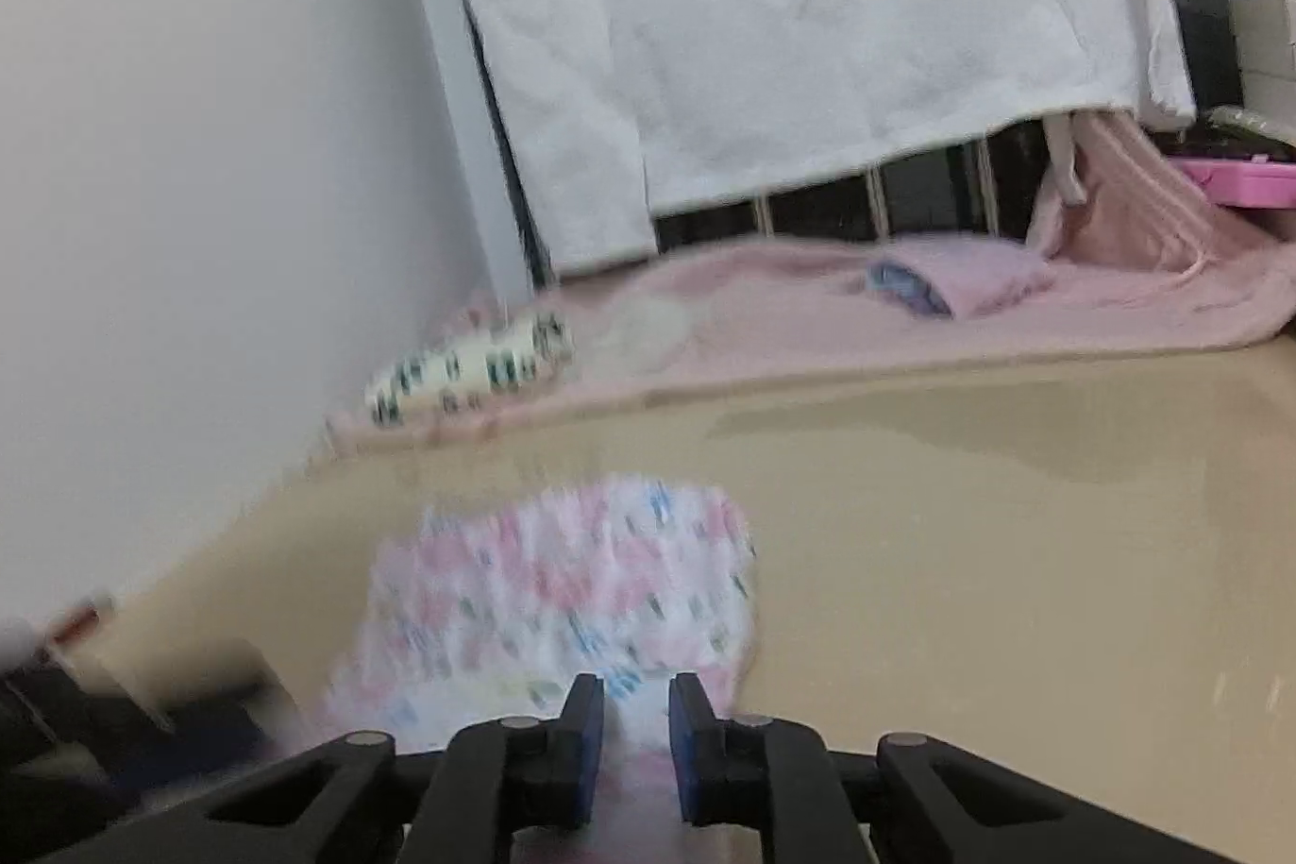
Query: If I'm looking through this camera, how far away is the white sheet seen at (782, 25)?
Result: 57.8 cm
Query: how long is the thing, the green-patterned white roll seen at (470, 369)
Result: 18.3 cm
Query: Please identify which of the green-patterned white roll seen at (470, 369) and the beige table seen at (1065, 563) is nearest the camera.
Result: the beige table
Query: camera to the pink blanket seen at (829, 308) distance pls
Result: 57.0 cm
